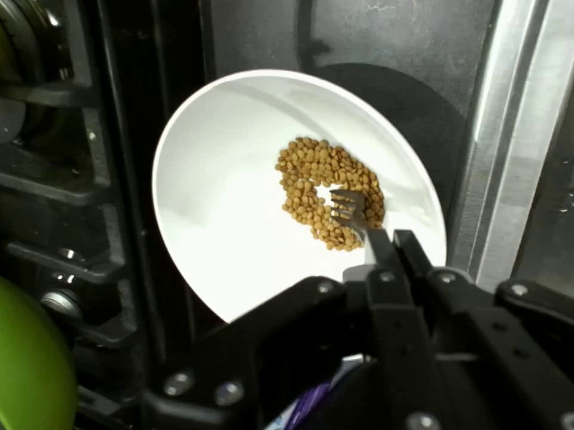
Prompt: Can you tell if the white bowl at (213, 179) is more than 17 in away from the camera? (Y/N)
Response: N

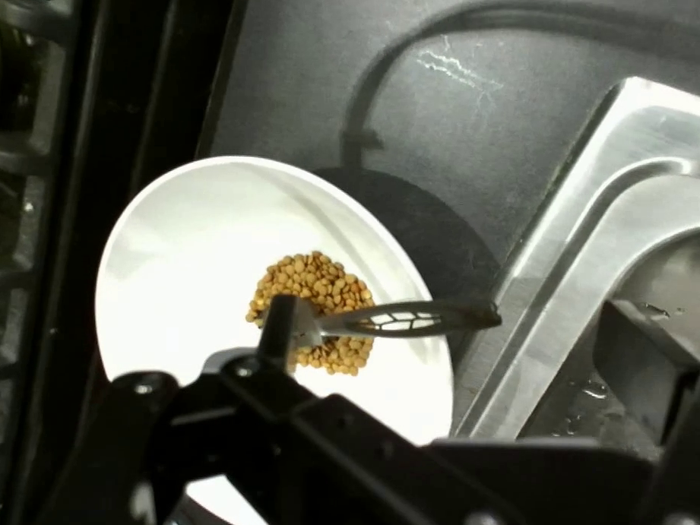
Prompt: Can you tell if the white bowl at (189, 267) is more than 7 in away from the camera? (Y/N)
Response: Y

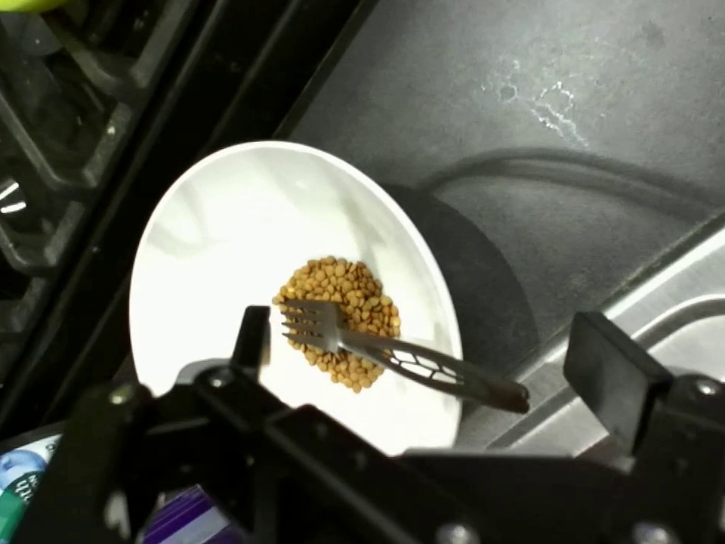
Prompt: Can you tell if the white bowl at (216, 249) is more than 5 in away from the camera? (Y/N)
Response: Y

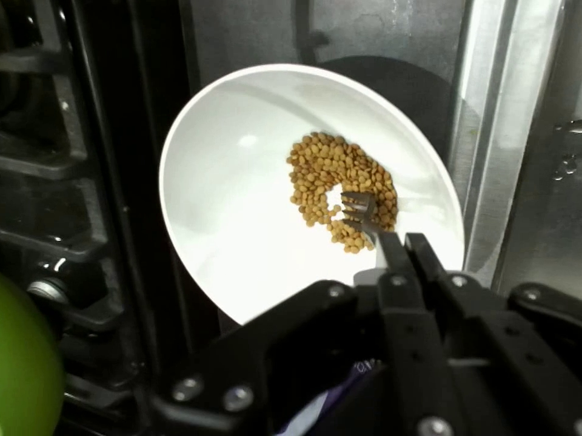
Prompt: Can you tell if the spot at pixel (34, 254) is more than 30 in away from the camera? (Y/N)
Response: N

